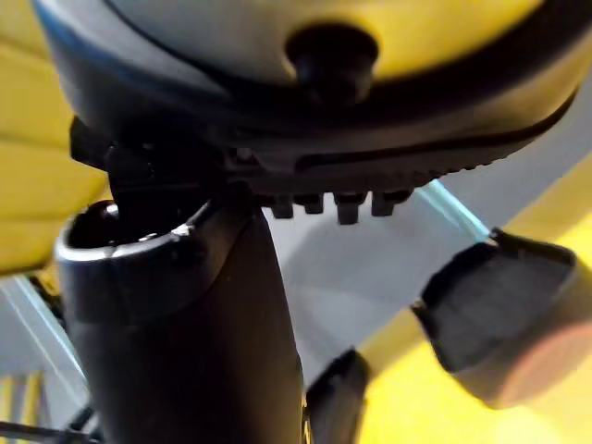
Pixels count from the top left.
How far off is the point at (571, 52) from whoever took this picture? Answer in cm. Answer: 4.9 cm, roughly.
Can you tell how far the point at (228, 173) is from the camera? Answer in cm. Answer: Approximately 6.6 cm.
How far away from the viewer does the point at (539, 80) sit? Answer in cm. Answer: I'd estimate 5.1 cm.
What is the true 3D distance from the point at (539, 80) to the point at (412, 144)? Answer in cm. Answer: About 2.4 cm.
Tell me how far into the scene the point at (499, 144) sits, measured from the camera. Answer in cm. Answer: 6.5 cm from the camera.
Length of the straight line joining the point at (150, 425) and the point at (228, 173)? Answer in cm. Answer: They're about 5.4 cm apart.
